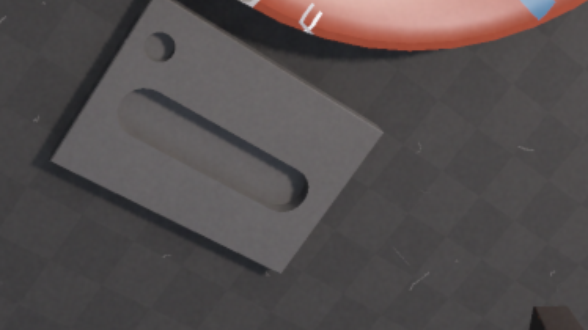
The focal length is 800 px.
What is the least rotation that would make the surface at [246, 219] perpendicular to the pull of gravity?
0°

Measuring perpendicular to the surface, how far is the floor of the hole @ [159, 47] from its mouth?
0.004 m

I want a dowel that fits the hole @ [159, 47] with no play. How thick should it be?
0.011 m

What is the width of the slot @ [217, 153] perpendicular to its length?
0.019 m

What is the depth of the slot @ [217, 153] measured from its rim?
0.007 m

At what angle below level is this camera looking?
62°

